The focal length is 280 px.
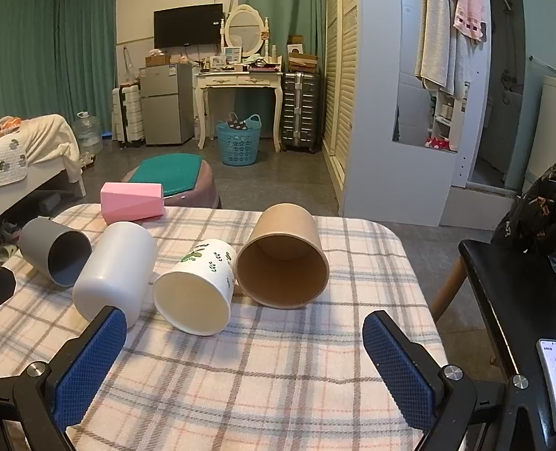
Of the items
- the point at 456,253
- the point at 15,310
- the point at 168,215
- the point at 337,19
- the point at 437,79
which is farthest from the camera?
the point at 337,19

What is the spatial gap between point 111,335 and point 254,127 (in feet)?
6.888

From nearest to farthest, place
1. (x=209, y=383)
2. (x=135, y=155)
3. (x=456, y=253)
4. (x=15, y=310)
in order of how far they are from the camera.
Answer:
(x=209, y=383) → (x=15, y=310) → (x=456, y=253) → (x=135, y=155)

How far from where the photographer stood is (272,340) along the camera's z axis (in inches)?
9.65

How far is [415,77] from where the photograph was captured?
1095 millimetres

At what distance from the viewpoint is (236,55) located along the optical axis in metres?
2.299

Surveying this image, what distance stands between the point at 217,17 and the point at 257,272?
110.99 inches

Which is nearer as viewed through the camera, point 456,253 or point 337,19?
point 456,253

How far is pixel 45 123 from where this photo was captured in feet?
3.734

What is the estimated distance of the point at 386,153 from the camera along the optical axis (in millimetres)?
1287

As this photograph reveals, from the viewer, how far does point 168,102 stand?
233.5 centimetres

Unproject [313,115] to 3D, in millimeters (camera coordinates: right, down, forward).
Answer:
(322, -931, 2292)

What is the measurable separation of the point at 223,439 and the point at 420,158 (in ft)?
4.716

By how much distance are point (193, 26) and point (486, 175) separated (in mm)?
2821

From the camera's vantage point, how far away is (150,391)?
186mm

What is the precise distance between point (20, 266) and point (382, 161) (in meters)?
1.408

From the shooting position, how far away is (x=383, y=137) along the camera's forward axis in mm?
1249

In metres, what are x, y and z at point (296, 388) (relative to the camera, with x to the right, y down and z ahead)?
(0.018, 0.131, 0.203)

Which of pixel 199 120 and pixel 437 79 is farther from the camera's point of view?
pixel 199 120

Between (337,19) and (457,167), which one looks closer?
(457,167)

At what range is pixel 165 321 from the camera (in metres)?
0.253

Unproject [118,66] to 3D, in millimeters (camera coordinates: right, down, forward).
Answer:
(-1749, -1832, 2474)

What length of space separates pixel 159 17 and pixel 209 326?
3102mm
